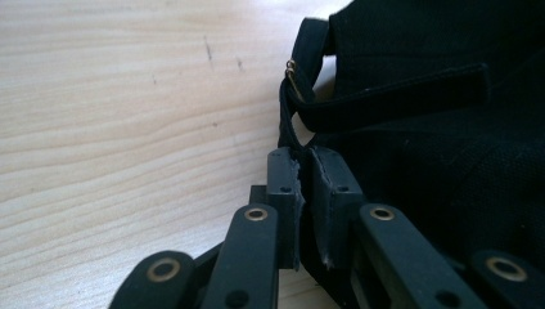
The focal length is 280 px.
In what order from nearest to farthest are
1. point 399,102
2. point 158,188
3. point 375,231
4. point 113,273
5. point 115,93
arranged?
point 375,231
point 399,102
point 113,273
point 158,188
point 115,93

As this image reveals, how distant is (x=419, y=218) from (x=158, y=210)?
0.128m

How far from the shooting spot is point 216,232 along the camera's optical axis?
143 mm

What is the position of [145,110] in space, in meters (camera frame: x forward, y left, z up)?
(0.178, 0.080, 0.028)

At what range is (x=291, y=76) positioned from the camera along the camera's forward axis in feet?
0.461

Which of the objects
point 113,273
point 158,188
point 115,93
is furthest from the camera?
point 115,93

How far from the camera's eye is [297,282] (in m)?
0.134

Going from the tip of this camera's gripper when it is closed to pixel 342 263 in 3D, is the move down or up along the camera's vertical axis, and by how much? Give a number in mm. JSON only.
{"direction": "down", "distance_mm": 24}

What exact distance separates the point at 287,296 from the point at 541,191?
0.107 metres

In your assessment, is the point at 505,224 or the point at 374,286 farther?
the point at 505,224

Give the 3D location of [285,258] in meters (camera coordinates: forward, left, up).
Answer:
(0.079, -0.004, -0.030)

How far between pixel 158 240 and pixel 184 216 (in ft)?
0.053

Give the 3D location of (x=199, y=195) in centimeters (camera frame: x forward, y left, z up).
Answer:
(15.2, 3.9, -2.2)

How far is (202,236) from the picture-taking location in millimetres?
141

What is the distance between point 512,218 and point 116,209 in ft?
0.559

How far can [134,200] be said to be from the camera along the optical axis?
0.146m

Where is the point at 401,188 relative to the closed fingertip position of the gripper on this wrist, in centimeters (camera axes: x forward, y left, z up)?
(2.0, -5.2, -1.0)

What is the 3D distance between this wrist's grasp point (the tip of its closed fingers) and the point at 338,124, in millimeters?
25

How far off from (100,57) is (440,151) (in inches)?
8.68

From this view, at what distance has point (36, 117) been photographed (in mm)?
166

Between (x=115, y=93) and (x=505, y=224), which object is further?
(x=115, y=93)

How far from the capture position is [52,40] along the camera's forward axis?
0.202m

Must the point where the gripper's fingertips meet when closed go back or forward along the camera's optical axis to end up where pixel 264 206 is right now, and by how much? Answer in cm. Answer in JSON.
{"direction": "back", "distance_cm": 3.8}

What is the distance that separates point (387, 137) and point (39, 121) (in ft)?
0.648

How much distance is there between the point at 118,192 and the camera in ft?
0.485

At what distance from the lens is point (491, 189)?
0.097 meters

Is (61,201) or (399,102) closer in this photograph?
(399,102)
